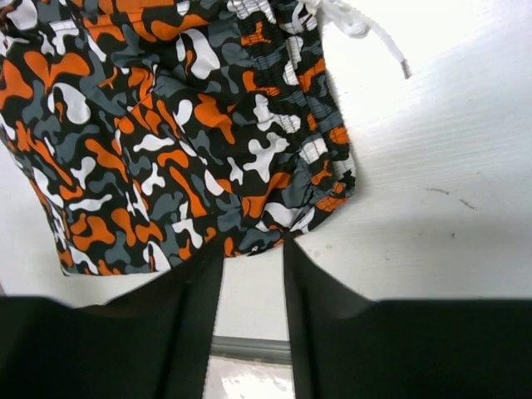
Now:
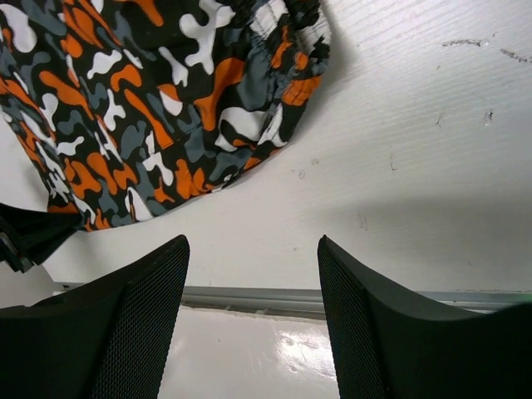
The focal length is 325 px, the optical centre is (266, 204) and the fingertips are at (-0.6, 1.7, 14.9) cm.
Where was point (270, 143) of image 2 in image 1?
[299, 231]
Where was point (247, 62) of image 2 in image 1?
[292, 176]
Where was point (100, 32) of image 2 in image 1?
[164, 127]
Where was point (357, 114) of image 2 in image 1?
[364, 219]
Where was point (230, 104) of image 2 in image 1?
[273, 200]
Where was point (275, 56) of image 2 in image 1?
[315, 177]
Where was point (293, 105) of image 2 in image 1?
[324, 210]
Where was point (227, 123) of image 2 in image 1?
[268, 213]
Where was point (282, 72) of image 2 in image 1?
[320, 188]
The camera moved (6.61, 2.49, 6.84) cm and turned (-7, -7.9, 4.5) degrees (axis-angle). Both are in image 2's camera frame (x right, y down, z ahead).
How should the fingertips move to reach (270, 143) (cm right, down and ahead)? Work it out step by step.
Match in image 1: (299, 231)
Lens distortion: small
With the camera's turn undone = (299, 231) rotated by (7, 7.9, -4.5) degrees = (346, 187)
Disparity in x = 346 - 270 = 76 px
Pixels from centre = 346 - 266 = 80 px
Depth = (focal length × move right - pixels from centre × move ahead) / disparity = (325 × 6.61 - 80 × 6.84) / 76 = (2148.25 - 547.2) / 76 = 1601.05 / 76 = 21.1 cm
Right of the camera = (x - centre x) × depth / focal length = (270 - 266) × 21.1 / 325 = 0.3 cm
Down from the camera = (y - centre y) × depth / focal length = (143 - 204) × 21.1 / 325 = -4.0 cm
Offset = (right, down, depth) - fingertips = (0.3, -4.0, 21.1) - (-0.6, 1.7, 14.9) = (0.9, -5.7, 6.2) cm
Between the fingers? no
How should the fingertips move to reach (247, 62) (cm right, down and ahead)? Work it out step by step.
Match in image 1: (292, 176)
Lens distortion: small
With the camera's turn undone = (292, 176) rotated by (7, 7.9, -4.5) degrees = (335, 130)
Disparity in x = 335 - 247 = 88 px
Pixels from centre = 335 - 266 = 69 px
Depth = (focal length × move right - pixels from centre × move ahead) / disparity = (325 × 6.61 - 69 × 6.84) / 88 = (2148.25 - 471.96) / 88 = 1676.29 / 88 = 19.0 cm
Right of the camera = (x - centre x) × depth / focal length = (247 - 266) × 19.0 / 325 = -1.1 cm
Down from the camera = (y - centre y) × depth / focal length = (62 - 204) × 19.0 / 325 = -8.3 cm
Offset = (right, down, depth) - fingertips = (-1.1, -8.3, 19.0) - (-0.6, 1.7, 14.9) = (-0.5, -10.0, 4.1) cm
Between the fingers? no
